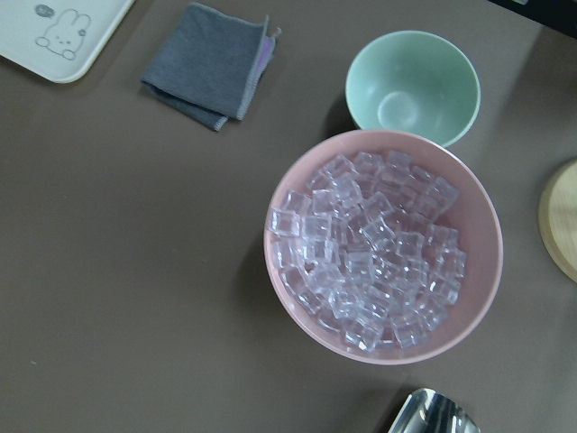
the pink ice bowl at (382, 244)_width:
8 in
